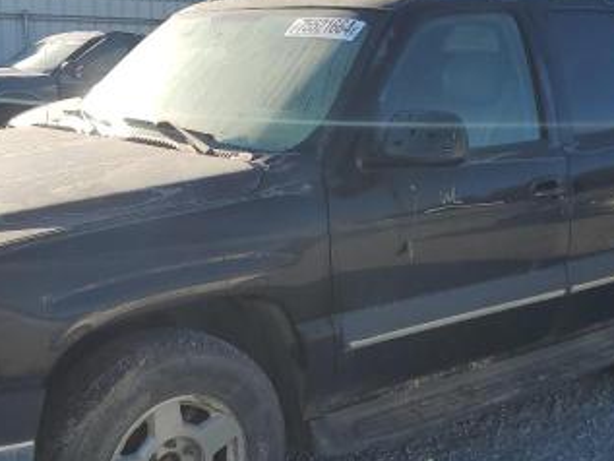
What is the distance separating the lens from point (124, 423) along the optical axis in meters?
2.78

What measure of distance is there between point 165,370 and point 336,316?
2.26ft

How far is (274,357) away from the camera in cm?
324

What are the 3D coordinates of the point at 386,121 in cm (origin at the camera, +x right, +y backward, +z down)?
(28, -336, -39)

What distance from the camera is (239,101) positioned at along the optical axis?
360 cm

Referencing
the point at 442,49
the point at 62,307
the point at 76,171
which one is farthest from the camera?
the point at 442,49

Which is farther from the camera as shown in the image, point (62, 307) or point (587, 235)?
point (587, 235)

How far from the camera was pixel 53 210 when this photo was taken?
2.77m

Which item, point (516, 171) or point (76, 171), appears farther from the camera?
point (516, 171)

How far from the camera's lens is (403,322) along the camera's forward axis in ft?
11.3

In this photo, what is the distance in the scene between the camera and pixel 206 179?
3.05 metres

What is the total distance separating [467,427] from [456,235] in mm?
1207

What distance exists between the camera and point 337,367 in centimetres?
329

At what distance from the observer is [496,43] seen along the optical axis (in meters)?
3.91

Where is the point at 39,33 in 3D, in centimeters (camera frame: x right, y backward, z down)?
(-538, -1882, -395)

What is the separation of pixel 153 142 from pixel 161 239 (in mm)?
828

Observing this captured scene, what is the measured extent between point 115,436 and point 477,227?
1.62 meters

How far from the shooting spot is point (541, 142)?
394cm

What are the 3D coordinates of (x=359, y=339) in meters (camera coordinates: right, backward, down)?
(0.18, -3.32, 0.39)

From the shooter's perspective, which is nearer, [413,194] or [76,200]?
[76,200]

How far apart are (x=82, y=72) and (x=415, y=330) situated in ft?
33.5

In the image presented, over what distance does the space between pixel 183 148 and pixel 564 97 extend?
169 cm

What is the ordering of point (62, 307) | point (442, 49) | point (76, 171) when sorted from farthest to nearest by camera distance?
point (442, 49) → point (76, 171) → point (62, 307)
